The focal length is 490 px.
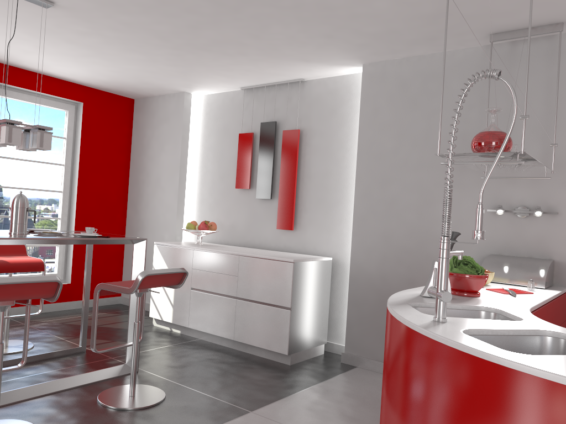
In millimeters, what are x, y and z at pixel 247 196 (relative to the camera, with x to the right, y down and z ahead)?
(-378, -170, 5277)

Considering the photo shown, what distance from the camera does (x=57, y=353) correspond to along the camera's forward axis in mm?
3881

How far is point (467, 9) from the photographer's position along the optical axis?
3.07m

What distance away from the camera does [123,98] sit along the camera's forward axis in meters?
6.11

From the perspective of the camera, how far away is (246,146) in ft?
17.2

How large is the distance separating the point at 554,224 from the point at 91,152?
4855mm

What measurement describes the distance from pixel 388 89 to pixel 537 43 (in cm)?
113

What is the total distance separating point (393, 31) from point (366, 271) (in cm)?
192

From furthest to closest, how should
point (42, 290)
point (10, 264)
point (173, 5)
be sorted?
point (10, 264), point (173, 5), point (42, 290)

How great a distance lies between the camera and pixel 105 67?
4.89 metres

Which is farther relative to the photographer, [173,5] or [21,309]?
[21,309]

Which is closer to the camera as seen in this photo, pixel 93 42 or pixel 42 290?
pixel 42 290

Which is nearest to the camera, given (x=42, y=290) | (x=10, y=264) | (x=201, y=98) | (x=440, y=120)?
(x=42, y=290)

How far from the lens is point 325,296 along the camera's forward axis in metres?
4.46

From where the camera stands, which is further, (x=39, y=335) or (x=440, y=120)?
(x=39, y=335)

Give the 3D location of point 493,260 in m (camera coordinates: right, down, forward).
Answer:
(1.44, 0.33, 3.35)

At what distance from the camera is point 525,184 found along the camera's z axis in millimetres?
3434

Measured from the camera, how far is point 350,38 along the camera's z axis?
3.70m

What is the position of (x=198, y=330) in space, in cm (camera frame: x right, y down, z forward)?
(-82, 115, 474)

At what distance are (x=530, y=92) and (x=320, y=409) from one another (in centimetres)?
261

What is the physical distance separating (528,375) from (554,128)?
2599 millimetres

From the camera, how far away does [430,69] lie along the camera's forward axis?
3896mm

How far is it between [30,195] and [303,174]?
3030mm
